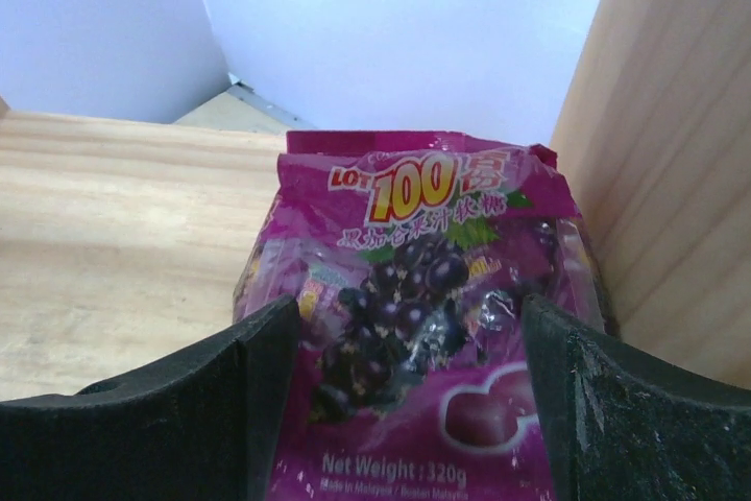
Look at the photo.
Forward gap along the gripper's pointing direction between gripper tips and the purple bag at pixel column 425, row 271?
1.4 cm
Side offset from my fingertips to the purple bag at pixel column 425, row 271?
right: 0.5 cm
